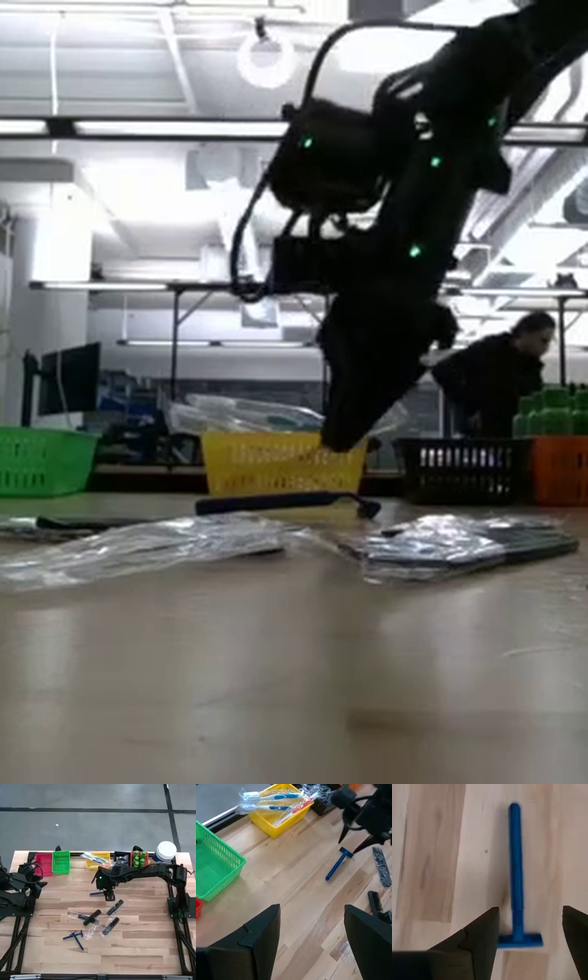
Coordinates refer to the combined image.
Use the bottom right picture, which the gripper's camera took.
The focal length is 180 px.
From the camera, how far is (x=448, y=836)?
5.69 inches

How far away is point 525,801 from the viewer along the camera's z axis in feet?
0.462

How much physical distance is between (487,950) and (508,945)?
0.208ft

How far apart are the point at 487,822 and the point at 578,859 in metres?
0.081

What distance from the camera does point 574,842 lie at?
5.43 inches

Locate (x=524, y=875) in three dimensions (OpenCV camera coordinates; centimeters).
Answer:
(2.9, -0.5, 14.0)

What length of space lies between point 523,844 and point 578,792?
0.065 m

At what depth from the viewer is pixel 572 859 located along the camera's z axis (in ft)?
0.452

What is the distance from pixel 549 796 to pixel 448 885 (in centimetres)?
11.0

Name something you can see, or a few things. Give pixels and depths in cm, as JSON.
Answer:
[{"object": "slim blue plastic razor", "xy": [515, 874], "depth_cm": 13.3}]

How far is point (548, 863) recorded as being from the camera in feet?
0.457

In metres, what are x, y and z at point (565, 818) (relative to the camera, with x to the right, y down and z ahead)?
(0.063, -0.053, 0.139)

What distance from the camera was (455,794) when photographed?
14.5 centimetres

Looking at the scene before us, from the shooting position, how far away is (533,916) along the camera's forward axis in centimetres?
13.9

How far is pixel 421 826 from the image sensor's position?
0.479 feet
